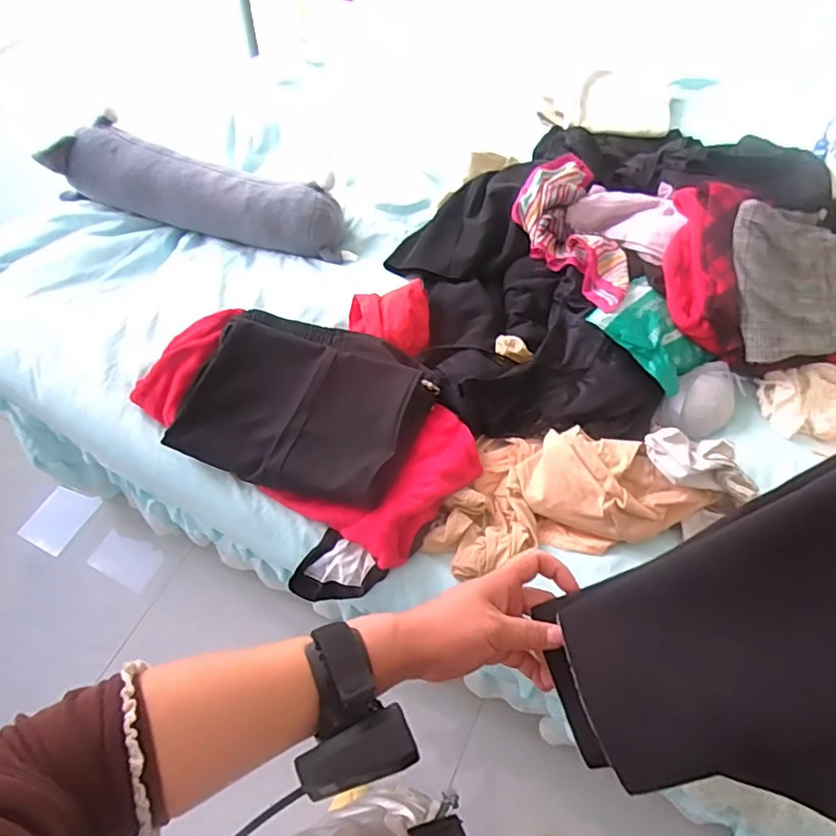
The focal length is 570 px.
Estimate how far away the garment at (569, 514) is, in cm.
82.6
